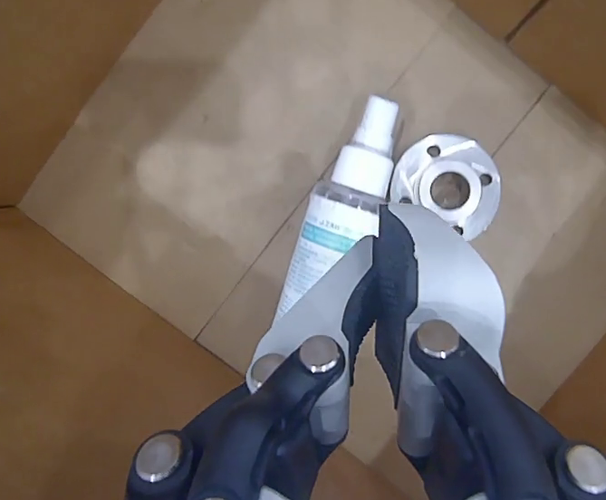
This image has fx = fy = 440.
What's the z-distance of the white-capped spray bottle at [345, 198] from the camera?
(A) 3 inches (B) 2 inches (C) 5 inches (D) 7 inches
D
Work out which of the point at [456, 56] and the point at [203, 260] is closer to the camera.
(A) the point at [203, 260] (B) the point at [456, 56]
B
What is the true 3D distance from the white-capped spray bottle at [345, 198] to the point at [424, 373]?
(A) 5 inches (B) 7 inches
A
what depth is the white round flange at [448, 186] at
(A) 8 inches (B) 5 inches (C) 14 inches (D) 3 inches
A
